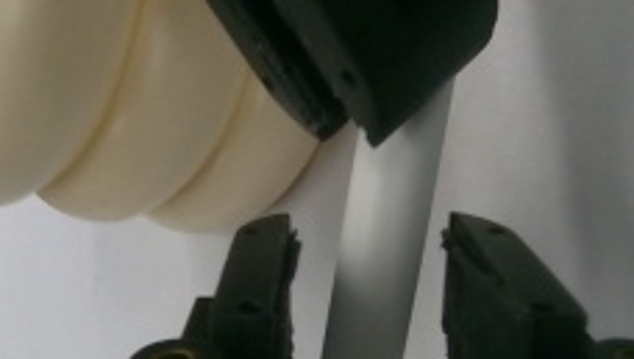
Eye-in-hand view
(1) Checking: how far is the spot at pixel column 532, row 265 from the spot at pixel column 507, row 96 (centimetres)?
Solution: 7.2
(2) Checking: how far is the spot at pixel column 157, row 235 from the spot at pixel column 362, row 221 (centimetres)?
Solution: 16.6
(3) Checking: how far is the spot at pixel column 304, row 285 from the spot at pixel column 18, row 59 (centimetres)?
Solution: 9.8
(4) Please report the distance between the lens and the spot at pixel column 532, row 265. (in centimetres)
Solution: 8.0
